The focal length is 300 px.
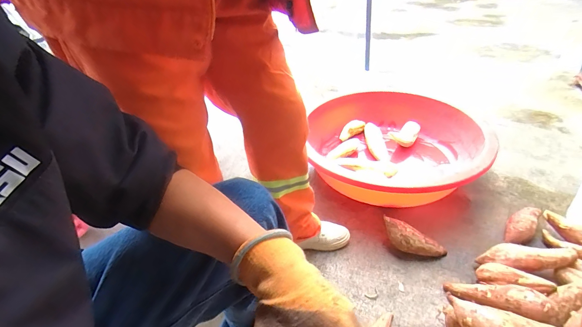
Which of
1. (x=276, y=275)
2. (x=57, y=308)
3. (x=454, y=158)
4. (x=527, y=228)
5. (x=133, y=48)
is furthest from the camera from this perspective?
(x=454, y=158)

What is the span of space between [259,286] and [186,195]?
0.411 feet

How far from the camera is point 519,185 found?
3.604 ft

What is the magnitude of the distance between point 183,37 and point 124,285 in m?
0.31

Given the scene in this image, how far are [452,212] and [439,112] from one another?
471mm

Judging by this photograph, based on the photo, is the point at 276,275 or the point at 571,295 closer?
the point at 276,275

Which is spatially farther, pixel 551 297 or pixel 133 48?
pixel 551 297

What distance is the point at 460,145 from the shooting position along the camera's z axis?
1.21 m

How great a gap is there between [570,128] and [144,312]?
1.83 m

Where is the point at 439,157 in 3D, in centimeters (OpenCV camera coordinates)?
(61.5, -2.4, 124.5)

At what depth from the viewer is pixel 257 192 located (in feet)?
1.38

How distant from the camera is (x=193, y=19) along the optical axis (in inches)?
14.29

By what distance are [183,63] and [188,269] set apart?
28.7 centimetres

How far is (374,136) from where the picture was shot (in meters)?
1.34

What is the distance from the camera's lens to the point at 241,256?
294mm

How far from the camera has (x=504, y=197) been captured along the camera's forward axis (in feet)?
3.39

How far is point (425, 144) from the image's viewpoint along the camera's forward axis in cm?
129.6

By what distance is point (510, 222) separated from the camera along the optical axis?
892 mm

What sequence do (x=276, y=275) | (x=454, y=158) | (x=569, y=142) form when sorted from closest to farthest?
(x=276, y=275) → (x=454, y=158) → (x=569, y=142)

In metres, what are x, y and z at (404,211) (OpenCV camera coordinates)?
(0.379, 0.160, 1.006)

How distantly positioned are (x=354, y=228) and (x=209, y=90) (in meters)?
0.67

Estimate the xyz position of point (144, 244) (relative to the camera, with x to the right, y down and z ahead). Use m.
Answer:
(-0.180, 0.100, 0.371)
